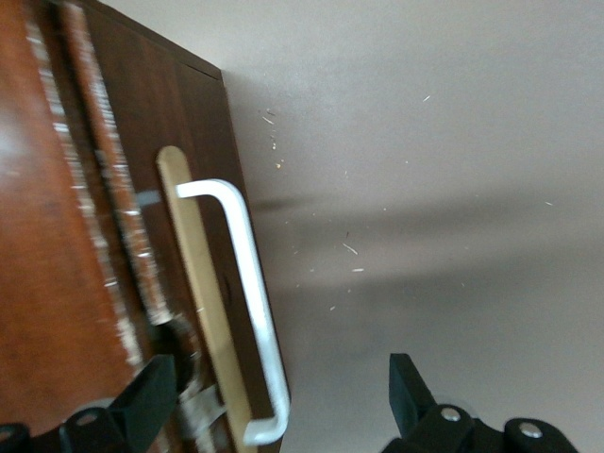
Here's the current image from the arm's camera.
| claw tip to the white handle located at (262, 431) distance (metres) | 0.09 |
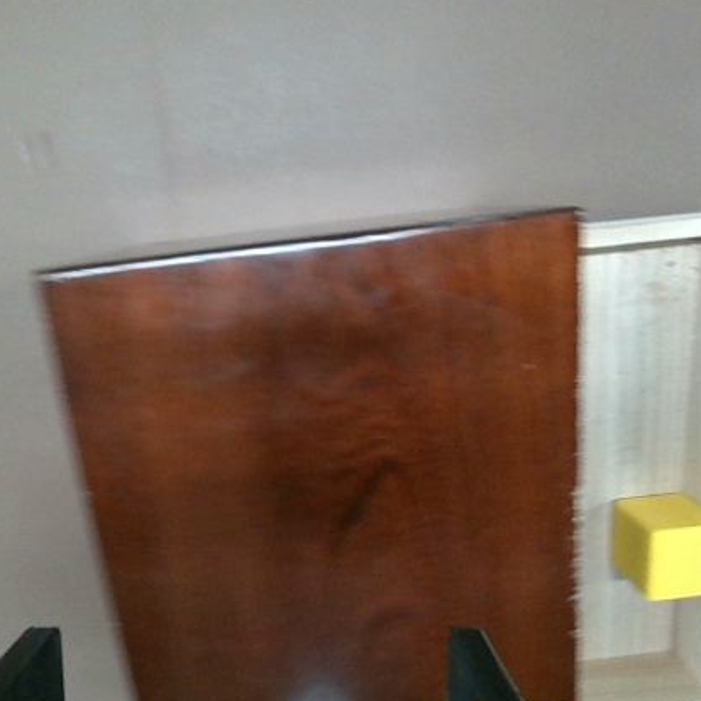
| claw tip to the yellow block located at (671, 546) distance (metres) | 0.33 |
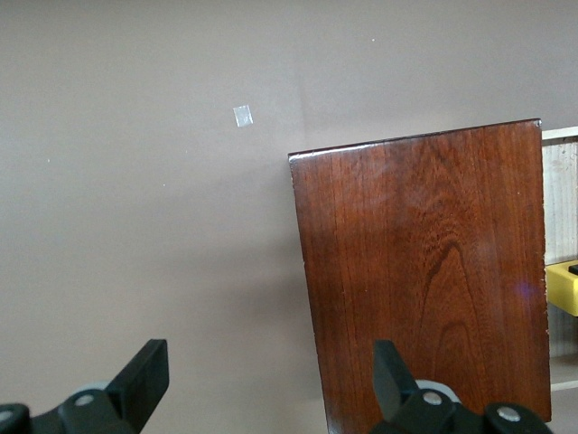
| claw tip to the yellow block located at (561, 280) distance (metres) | 0.44 |
